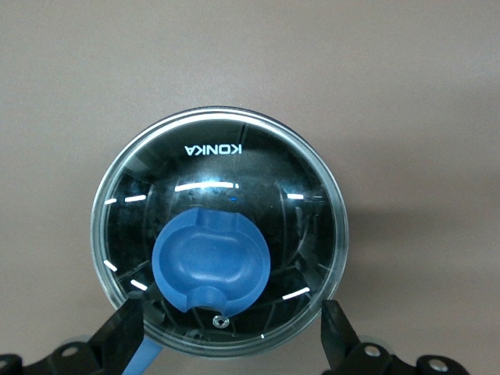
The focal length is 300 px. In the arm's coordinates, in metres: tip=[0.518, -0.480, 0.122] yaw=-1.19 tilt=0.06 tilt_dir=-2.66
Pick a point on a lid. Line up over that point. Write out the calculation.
Lid: pixel (219, 220)
Going straight down, the gripper lands at: (233, 305)
Gap right in the picture: about -0.005 m
Gap up in the picture: about 0.046 m
Picture right, in the arm's axes = (cos(yaw), sin(yaw)) = (cos(-1.19), sin(-1.19)) = (0.372, -0.928)
Picture up, in the arm's axes = (-sin(yaw), cos(yaw)) = (0.928, 0.372)
Move = gap right * picture right + gap up * picture up = -0.005 * (0.372, -0.928) + 0.046 * (0.928, 0.372) = (0.041, 0.022) m
Target = tip + move = (0.518, -0.480) + (0.041, 0.022) = (0.559, -0.458) m
Distance to move = sqrt(0.041^2 + 0.022^2) = 0.047 m
Already lined up (within 0.02 m)? 0.047 >= 0.02, so no
